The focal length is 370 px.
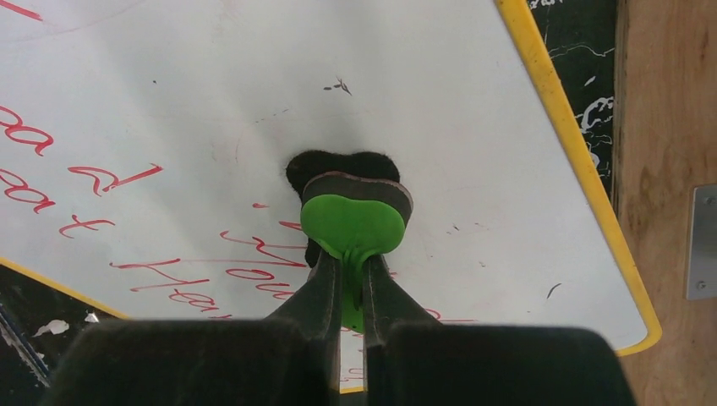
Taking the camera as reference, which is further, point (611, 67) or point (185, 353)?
point (611, 67)

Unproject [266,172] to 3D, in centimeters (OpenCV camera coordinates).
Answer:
(-3.3, -1.2, 13.2)

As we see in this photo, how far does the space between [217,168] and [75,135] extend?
0.170 ft

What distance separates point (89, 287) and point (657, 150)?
16.07 inches

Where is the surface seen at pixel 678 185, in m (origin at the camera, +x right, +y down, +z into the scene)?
(0.258, -0.017, 0.292)

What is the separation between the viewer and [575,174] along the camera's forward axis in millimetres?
122

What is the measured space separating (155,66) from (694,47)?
358 mm

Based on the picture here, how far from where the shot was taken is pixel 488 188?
12.7 cm

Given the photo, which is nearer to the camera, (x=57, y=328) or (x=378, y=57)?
(x=378, y=57)

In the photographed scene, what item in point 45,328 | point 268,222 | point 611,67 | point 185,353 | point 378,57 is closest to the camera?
point 185,353

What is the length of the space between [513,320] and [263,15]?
0.547 feet

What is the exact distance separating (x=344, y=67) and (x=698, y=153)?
329mm

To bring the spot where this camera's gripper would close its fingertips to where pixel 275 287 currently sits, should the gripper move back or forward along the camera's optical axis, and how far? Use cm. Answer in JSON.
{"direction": "forward", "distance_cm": 3.9}

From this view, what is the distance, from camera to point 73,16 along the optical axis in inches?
3.98

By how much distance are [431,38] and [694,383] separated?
428 millimetres

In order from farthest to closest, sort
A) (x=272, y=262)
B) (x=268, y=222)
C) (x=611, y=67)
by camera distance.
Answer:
(x=611, y=67)
(x=272, y=262)
(x=268, y=222)

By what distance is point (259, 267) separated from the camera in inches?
6.98

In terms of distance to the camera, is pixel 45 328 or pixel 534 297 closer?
pixel 534 297

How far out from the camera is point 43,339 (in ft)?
1.000

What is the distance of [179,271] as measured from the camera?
18.9 cm

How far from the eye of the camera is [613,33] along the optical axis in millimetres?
276

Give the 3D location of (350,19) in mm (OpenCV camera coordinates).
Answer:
(-2, -49, 96)

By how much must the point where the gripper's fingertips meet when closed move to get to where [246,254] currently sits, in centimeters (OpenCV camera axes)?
(-4.5, 0.4, 2.1)

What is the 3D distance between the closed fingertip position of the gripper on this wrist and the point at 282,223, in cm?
2.6

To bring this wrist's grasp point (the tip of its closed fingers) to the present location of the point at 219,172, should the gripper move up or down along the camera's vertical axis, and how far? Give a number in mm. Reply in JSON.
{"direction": "up", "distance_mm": 30}

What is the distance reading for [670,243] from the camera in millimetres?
303

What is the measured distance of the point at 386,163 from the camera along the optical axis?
12.4 centimetres
